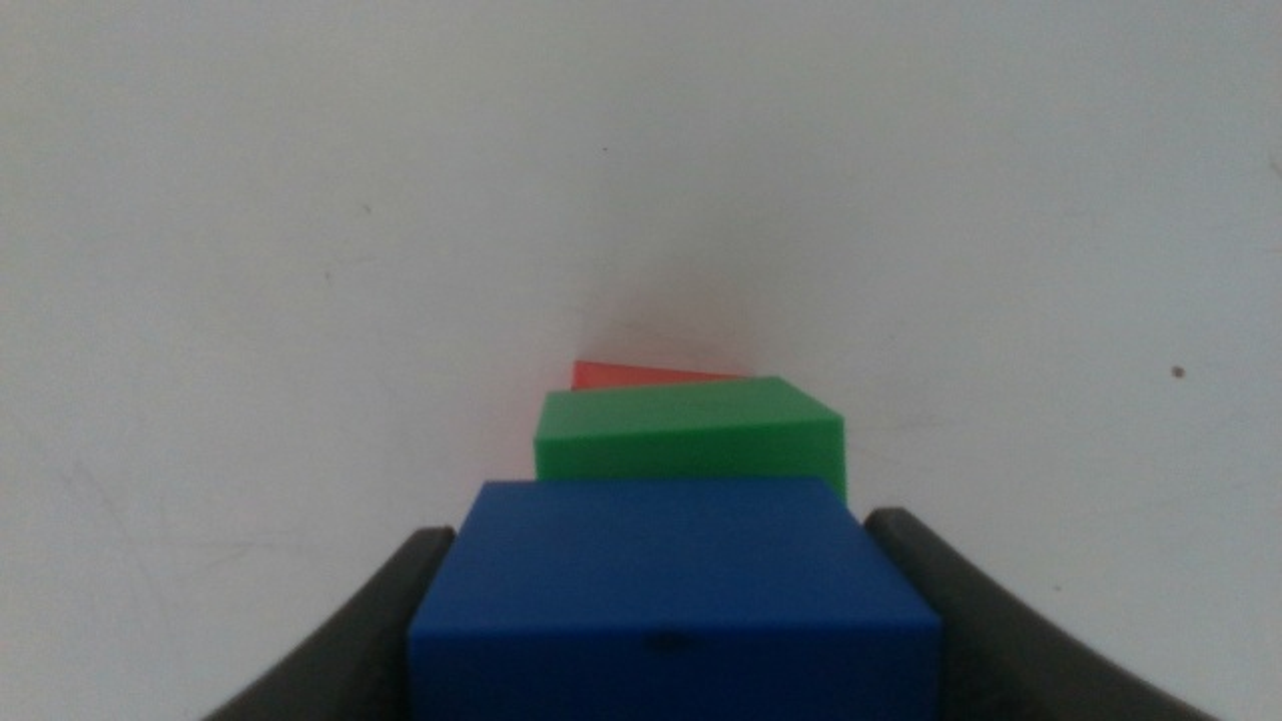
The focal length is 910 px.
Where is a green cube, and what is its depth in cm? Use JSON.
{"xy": [629, 419], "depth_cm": 18.1}
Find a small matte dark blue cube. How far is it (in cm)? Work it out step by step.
Position in the image: (637, 599)
Edges: (425, 599), (920, 599)
Span in pixels = 920 − 425 = 495 px
Real span ≈ 5.3 cm
Depth = focal length × real span ÷ span in pixels = 910 × 5.3 ÷ 495 = 9.7 cm
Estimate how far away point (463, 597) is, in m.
0.102
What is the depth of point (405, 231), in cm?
23.6
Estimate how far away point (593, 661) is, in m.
0.097
